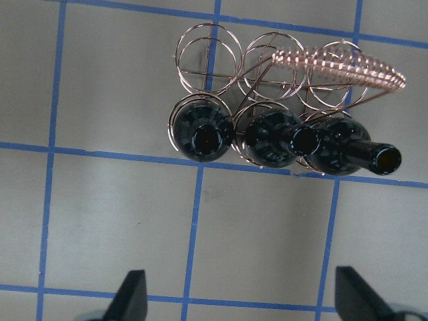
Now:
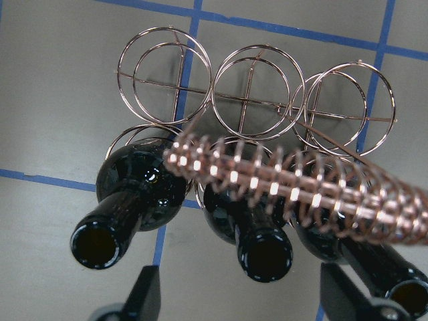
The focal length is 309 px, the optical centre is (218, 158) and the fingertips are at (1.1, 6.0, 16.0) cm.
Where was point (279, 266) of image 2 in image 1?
[312, 141]
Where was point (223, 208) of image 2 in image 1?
[264, 140]
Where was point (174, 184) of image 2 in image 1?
[228, 127]
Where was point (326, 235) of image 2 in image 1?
[332, 153]
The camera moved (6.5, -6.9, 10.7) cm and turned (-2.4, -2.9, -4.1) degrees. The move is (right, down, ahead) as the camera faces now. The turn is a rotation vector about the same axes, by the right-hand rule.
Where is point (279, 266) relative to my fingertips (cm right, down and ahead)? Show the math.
Same point in image 1: (312, 141)
Lens distortion: small
Without the rotation = (312, 141) rotated by (2.4, 2.9, 4.1) degrees = (331, 135)
Disparity in y = 135 - 266 = -131 px
Pixels from centre = 135 - 158 = -23 px
Depth = (focal length * move down - pixels from centre * move ahead) / disparity = (309 * (-6.9) - (-23) * 10.7) / (-131) = (-2132.1 - (-246.1)) / (-131) = -1886 / (-131) = 14.4 cm
Right of the camera = (x - centre x) * depth / focal length = (279 - 218) * 14.4 / 309 = 2.8 cm
Down from the camera = (y - centre y) * depth / focal length = (266 - 158) * 14.4 / 309 = 5.0 cm
Offset = (right, down, depth) - fingertips = (2.8, 5.0, 14.4) - (1.1, 6.0, 16.0) = (1.7, -1.0, -1.6) cm
Would the fingertips close on that exact spot? maybe
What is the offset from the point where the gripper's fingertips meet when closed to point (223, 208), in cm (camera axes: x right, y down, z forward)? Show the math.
Same point in image 1: (264, 140)
Lens distortion: small
Without the rotation = (264, 140) rotated by (2.4, 2.9, 4.1) degrees = (282, 131)
Disparity in y = 131 - 208 = -77 px
Pixels from centre = 131 - 158 = -27 px
Depth = (focal length * move down - pixels from centre * move ahead) / disparity = (309 * (-6.9) - (-27) * 10.7) / (-77) = (-2132.1 - (-288.9)) / (-77) = -1843.2 / (-77) = 23.9 cm
Right of the camera = (x - centre x) * depth / focal length = (223 - 218) * 23.9 / 309 = 0.4 cm
Down from the camera = (y - centre y) * depth / focal length = (208 - 158) * 23.9 / 309 = 3.9 cm
Offset = (right, down, depth) - fingertips = (0.4, 3.9, 23.9) - (1.1, 6.0, 16.0) = (-0.7, -2.1, 7.9) cm
Would the fingertips close on that exact spot? no
